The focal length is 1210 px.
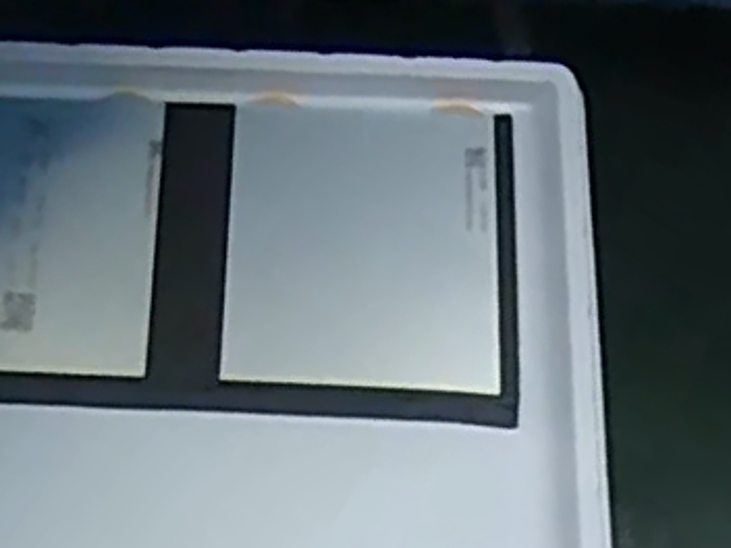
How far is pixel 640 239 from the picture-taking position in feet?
1.29

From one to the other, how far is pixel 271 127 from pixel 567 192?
0.278ft

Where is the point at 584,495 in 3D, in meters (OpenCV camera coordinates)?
(0.055, 0.056, 0.308)

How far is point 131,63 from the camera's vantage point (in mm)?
346

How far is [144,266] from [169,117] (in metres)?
0.05

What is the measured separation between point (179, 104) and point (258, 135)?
24 millimetres

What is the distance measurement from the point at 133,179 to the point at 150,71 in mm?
34

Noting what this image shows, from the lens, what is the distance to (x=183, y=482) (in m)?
0.30

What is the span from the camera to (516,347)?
1.065ft

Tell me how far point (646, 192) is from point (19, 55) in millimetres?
198

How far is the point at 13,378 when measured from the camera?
1.012ft

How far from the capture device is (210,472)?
11.97 inches

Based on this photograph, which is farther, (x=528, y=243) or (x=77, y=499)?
(x=528, y=243)

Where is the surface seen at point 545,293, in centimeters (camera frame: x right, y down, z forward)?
(4.7, 0.6, 33.1)

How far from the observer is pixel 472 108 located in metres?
0.36

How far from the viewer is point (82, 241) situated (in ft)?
1.07

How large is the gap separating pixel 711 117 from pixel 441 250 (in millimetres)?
120

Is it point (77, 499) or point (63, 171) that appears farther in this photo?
point (63, 171)

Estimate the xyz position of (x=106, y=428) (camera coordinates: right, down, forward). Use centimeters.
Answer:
(-6.6, 4.0, 30.4)

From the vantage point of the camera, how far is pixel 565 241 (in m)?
0.34
